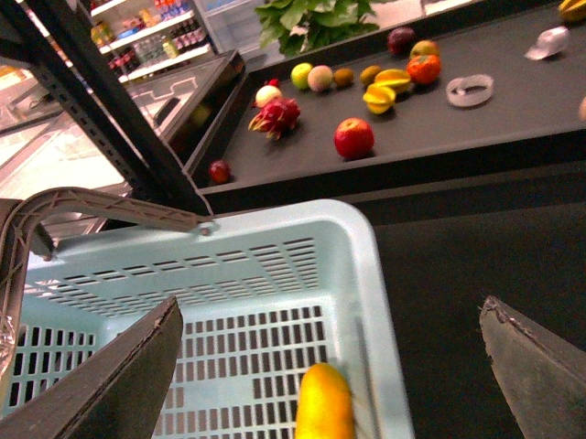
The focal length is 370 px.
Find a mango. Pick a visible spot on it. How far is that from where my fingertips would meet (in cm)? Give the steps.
Where the fingertips would meet: pixel (321, 305), depth ≈ 10.0 cm
Mango: pixel (325, 402), depth ≈ 32.5 cm
Ahead = object depth − fingertip depth = 32.5 − 10.0 = 22.5 cm
Right of the fingertips ≈ 2.1 cm
Down from the fingertips ≈ 13.8 cm
Total distance = √(ahead² + right² + down²) = √(22.5² + 2.1² + 13.8²) = 26.5 cm
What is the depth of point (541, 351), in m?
0.075
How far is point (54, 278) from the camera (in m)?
0.334
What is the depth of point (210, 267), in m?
0.339
